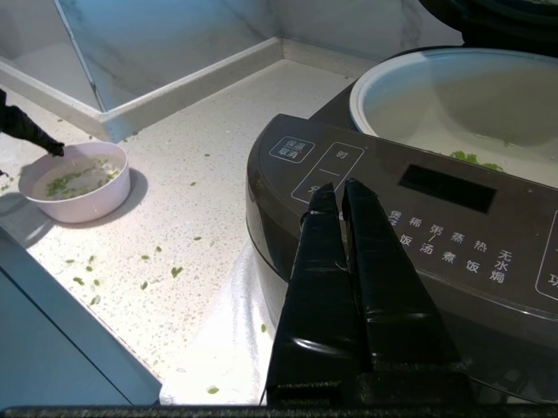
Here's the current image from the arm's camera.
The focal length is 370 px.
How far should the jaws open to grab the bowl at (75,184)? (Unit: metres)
0.120m
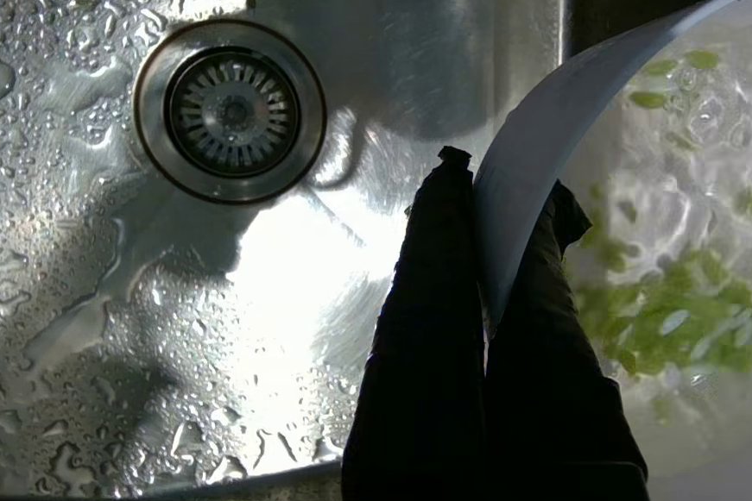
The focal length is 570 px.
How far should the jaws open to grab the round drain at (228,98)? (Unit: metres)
0.116m
